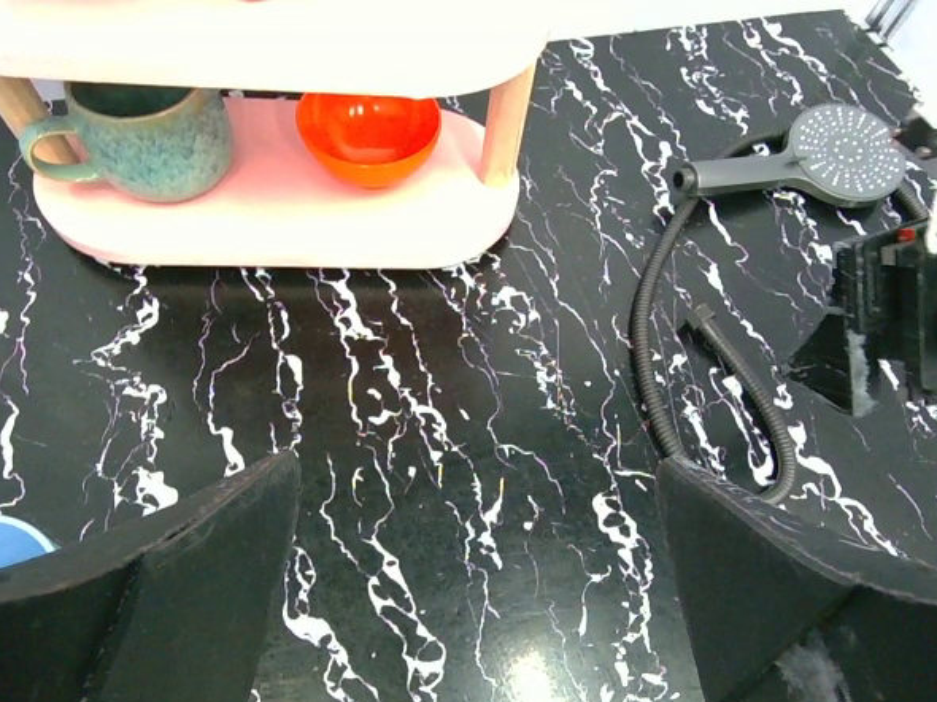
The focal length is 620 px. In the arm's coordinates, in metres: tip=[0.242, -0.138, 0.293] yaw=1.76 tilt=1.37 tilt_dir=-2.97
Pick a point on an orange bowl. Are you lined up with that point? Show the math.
Orange bowl: pixel (372, 142)
Going straight down, the gripper lands at: (434, 627)
Gap right in the image ≈ -0.072 m
Gap up in the image ≈ 0.367 m
Image right, in the arm's axes = (cos(yaw), sin(yaw)) = (cos(1.76), sin(1.76)) = (-0.188, 0.982)
Image up, in the arm's axes = (-sin(yaw), cos(yaw)) = (-0.982, -0.188)
Move = gap right × image right + gap up × image up = -0.072 × (-0.188, 0.982) + 0.367 × (-0.982, -0.188) = (-0.347, -0.140) m
New position = tip + move = (0.242, -0.138) + (-0.347, -0.140) = (-0.105, -0.278) m
Distance to move = √((-0.347)² + (-0.140)²) = 0.374 m
Lined up (within 0.02 m)? 0.374 ≥ 0.02, so no
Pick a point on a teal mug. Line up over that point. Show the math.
Teal mug: pixel (156, 142)
Going straight down, the gripper lands at: (434, 627)
Gap right in the image ≈ -0.214 m
Gap up in the image ≈ 0.301 m
Image right, in the arm's axes = (cos(yaw), sin(yaw)) = (cos(1.76), sin(1.76)) = (-0.188, 0.982)
Image up, in the arm's axes = (-sin(yaw), cos(yaw)) = (-0.982, -0.188)
Move = gap right × image right + gap up × image up = -0.214 × (-0.188, 0.982) + 0.301 × (-0.982, -0.188) = (-0.255, -0.267) m
New position = tip + move = (0.242, -0.138) + (-0.255, -0.267) = (-0.013, -0.405) m
Distance to move = √((-0.255)² + (-0.267)²) = 0.369 m
Lined up to begin with (within 0.02 m)? 0.369 ≥ 0.02, so no
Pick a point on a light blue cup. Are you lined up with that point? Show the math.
Light blue cup: pixel (8, 540)
Going straight down, the gripper lands at: (434, 627)
Gap right in the image ≈ -0.205 m
Gap up in the image ≈ 0.018 m
Image right, in the arm's axes = (cos(yaw), sin(yaw)) = (cos(1.76), sin(1.76)) = (-0.188, 0.982)
Image up, in the arm's axes = (-sin(yaw), cos(yaw)) = (-0.982, -0.188)
Move = gap right × image right + gap up × image up = -0.205 × (-0.188, 0.982) + 0.018 × (-0.982, -0.188) = (0.021, -0.205) m
New position = tip + move = (0.242, -0.138) + (0.021, -0.205) = (0.263, -0.343) m
Distance to move = √(0.021² + (-0.205)²) = 0.206 m
Lined up (within 0.02 m)? 0.206 ≥ 0.02, so no
